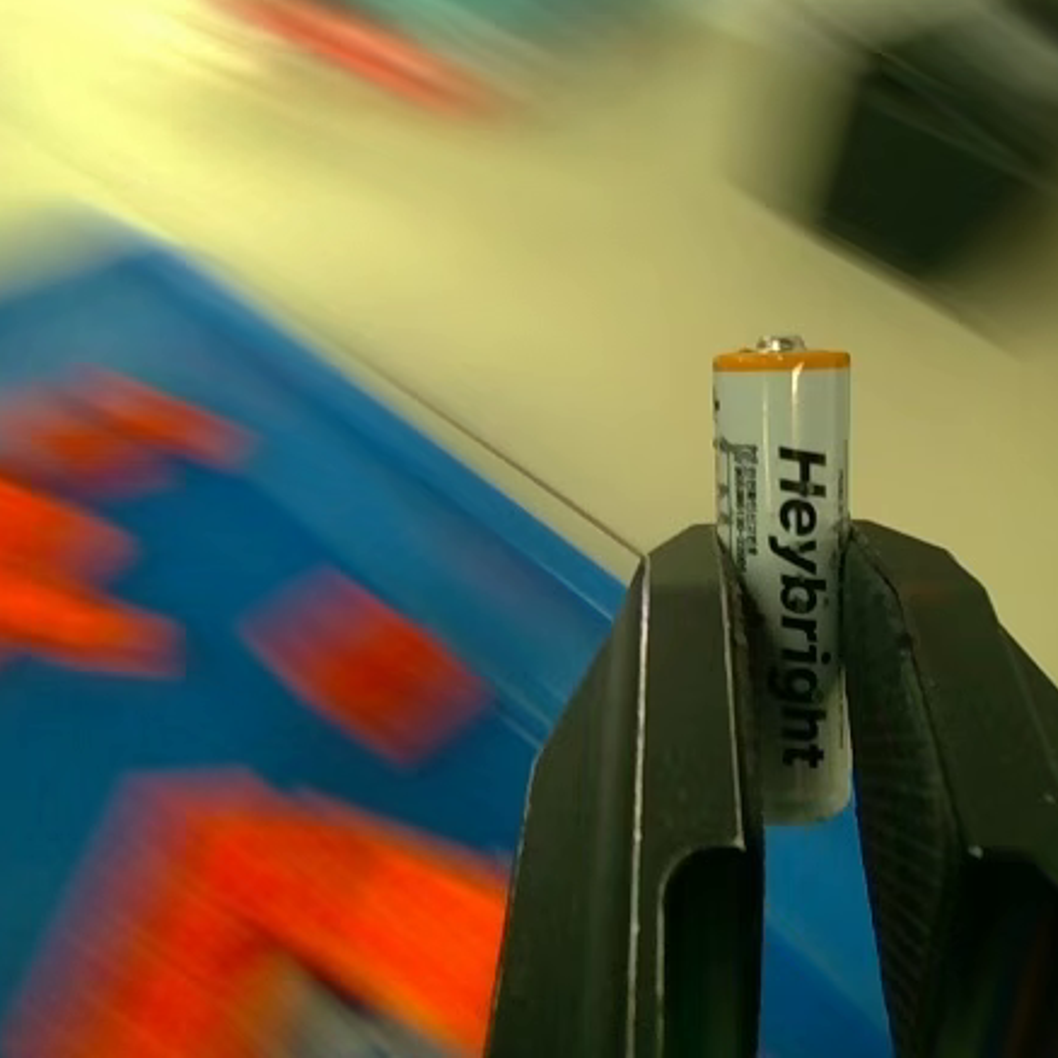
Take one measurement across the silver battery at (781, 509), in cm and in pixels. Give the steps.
Actual size: about 4.7 cm
Edges: (781, 339), (783, 824)
Apparent size = sqrt((783 - 781)^2 + (824 - 339)^2) = 485 px
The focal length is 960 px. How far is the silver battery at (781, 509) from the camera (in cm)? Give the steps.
Depth = focal length * actual size / apparent size = 960 * 4.7 / 485 = 9.3 cm
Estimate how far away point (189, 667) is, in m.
0.233
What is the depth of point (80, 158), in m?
0.401
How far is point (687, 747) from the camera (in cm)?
6.2
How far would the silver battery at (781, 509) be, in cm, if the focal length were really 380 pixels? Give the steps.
Depth = focal length * actual size / apparent size = 380 * 4.7 / 485 = 3.7 cm
